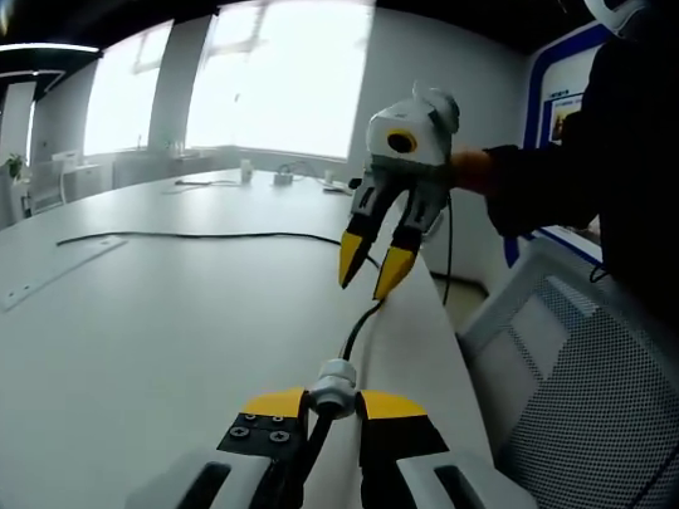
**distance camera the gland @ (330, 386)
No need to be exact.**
107 mm

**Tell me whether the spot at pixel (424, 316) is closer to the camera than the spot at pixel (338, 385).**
No

